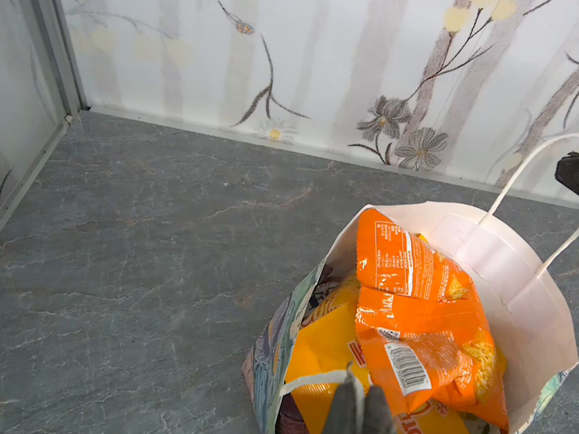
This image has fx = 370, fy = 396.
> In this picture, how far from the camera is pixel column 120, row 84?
approx. 61.9 cm
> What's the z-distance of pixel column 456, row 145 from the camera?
approx. 68.2 cm
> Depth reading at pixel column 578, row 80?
approx. 55.2 cm
